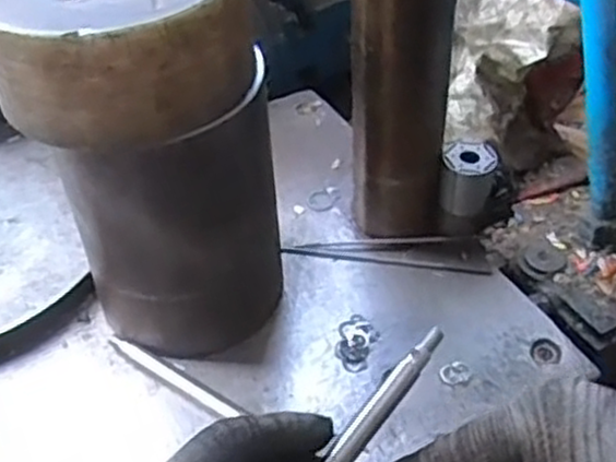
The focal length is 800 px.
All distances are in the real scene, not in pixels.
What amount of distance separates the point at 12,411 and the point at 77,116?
225 mm

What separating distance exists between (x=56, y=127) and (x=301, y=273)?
24.1 cm

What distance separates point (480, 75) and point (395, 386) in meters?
0.464

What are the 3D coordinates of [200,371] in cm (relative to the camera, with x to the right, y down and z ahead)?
(-7.1, 9.2, 52.9)

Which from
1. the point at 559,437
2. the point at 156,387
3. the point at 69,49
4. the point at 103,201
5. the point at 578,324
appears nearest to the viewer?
the point at 559,437

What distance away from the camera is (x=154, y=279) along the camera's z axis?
0.488 meters

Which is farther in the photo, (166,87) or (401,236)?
(401,236)

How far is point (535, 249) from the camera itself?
71.4 cm

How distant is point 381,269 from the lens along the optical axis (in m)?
0.593

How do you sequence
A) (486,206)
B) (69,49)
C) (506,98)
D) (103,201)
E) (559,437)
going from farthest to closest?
(506,98)
(486,206)
(103,201)
(69,49)
(559,437)

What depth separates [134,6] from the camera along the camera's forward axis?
380 mm

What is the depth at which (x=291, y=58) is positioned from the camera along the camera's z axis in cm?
91.2

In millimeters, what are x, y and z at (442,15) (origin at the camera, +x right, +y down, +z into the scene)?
(84, -134, 497)

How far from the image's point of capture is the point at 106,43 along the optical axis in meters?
0.368

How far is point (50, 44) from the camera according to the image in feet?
1.207

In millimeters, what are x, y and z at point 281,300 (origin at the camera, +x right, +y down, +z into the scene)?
(-19, 50, 576)

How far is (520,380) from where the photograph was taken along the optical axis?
0.522 meters

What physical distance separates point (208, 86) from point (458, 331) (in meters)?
0.251

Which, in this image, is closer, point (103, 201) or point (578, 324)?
point (103, 201)

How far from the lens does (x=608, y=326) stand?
2.134 feet

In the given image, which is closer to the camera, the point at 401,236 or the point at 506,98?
the point at 401,236

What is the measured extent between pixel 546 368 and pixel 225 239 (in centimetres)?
22.6

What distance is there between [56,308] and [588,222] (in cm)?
44.5
